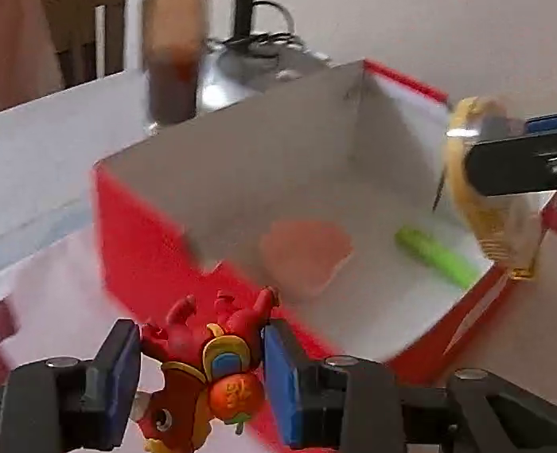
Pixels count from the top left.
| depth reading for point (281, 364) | 0.12 m. |
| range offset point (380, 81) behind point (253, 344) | 0.36 m. |
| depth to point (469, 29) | 0.69 m. |
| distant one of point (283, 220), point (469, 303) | Point (283, 220). |
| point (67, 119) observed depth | 0.57 m. |
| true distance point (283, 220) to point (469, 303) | 0.21 m. |
